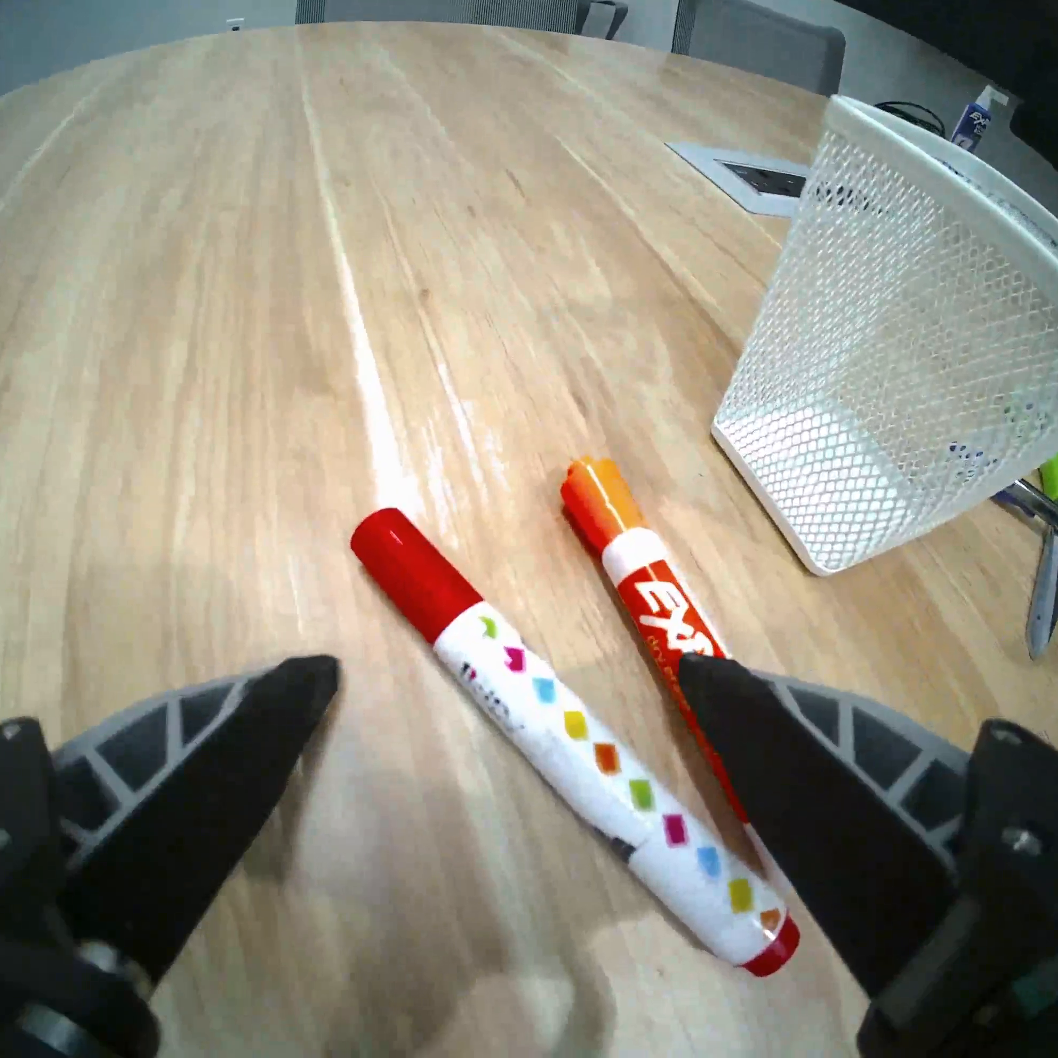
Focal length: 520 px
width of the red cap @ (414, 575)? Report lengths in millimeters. The width across the red cap @ (414, 575) works out to 16 millimeters.
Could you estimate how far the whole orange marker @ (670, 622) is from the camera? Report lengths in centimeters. The depth of the whole orange marker @ (670, 622) is 12.9 centimeters.
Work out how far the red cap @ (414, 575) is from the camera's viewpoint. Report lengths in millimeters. From where the picture was taken, the red cap @ (414, 575) is about 123 millimeters away.
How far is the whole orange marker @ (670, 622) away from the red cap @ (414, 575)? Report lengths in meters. Measured point to point, the whole orange marker @ (670, 622) and the red cap @ (414, 575) are 0.065 meters apart.
